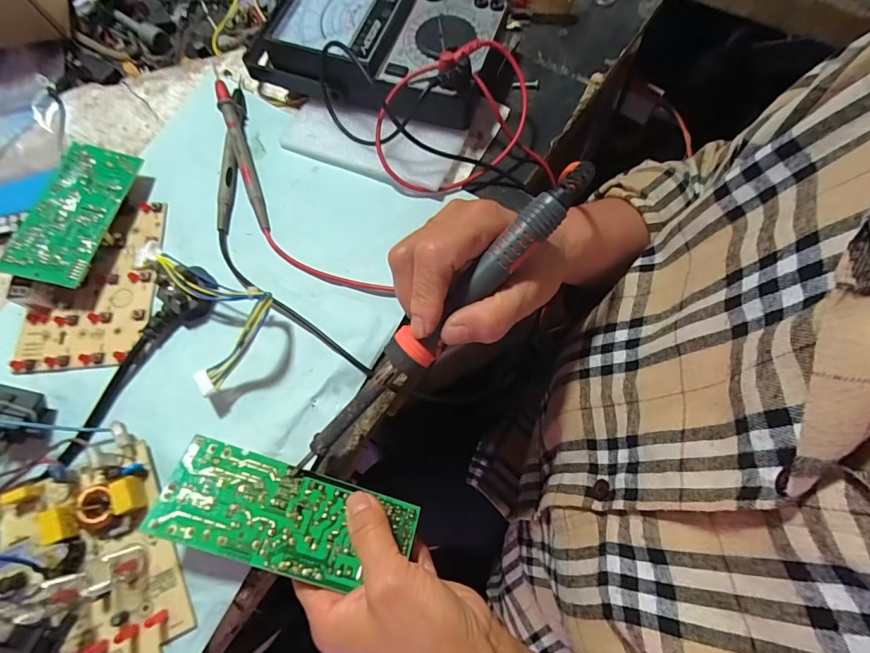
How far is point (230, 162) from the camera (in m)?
0.332
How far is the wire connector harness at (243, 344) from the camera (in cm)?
29.0
